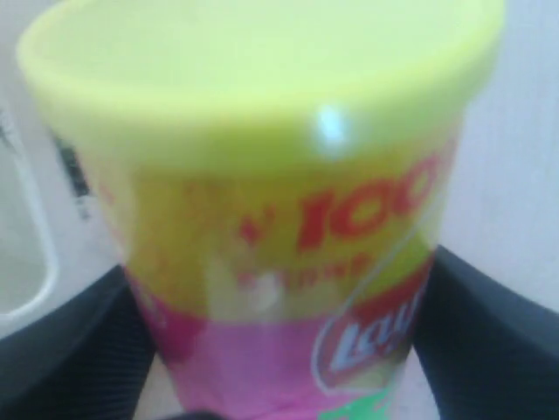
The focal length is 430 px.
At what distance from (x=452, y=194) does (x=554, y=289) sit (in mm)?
49

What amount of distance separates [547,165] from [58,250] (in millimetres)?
168

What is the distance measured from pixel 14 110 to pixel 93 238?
0.049 m

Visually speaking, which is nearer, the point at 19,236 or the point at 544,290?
the point at 19,236

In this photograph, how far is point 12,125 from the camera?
0.424 feet

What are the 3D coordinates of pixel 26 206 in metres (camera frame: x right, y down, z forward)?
(-0.078, 0.005, 0.135)

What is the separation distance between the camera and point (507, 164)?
156mm

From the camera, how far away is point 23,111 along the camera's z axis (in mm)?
131

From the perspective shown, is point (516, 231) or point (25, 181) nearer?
point (25, 181)

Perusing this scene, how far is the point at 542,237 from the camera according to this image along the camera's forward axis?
0.156 metres

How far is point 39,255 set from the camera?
0.455 ft

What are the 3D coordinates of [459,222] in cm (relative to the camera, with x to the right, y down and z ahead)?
(7.2, 1.3, 17.0)

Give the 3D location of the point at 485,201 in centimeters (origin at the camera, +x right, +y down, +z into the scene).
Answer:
(7.8, 0.4, 16.3)

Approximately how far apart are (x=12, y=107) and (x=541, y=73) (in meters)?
0.167

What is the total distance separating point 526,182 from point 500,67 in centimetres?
4.1

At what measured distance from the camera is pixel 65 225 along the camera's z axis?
0.145 meters

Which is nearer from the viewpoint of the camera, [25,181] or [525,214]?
[25,181]

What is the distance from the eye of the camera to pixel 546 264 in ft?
0.517

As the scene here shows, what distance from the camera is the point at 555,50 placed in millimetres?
141

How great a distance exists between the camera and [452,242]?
173 mm

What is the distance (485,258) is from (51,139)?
162mm
